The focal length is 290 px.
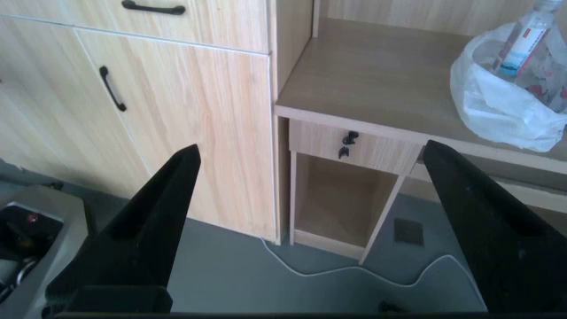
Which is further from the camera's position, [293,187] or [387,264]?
[387,264]

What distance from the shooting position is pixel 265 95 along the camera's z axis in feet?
1.79

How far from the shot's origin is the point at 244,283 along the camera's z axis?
917 mm

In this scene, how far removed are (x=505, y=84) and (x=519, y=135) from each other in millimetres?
84

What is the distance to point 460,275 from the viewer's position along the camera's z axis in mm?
936

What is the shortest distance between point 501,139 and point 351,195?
55.7 cm

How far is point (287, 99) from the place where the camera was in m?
0.57

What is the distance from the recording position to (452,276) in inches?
36.73

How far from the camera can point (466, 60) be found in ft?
1.62

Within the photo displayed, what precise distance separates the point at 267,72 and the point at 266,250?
2.146 feet

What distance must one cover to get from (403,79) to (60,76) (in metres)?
0.76

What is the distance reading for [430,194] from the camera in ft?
3.52

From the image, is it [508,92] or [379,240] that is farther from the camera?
[379,240]

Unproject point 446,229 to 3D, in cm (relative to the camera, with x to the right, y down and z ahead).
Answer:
(58.4, 23.3, 102.6)

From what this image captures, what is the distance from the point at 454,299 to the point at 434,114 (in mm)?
673

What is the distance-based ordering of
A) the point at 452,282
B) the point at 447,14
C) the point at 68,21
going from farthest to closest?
the point at 452,282 → the point at 447,14 → the point at 68,21

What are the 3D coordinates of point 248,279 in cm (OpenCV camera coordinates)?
(-10.5, 36.6, 92.3)

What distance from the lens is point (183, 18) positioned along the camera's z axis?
0.48m

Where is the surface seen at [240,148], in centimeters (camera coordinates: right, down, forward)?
(-9.4, -3.6, 66.8)

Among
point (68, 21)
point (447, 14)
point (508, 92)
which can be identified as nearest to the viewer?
point (508, 92)

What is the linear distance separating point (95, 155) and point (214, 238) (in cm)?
45.4

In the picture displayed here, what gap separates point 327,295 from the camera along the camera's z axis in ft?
2.97

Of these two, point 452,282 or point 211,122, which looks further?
point 452,282
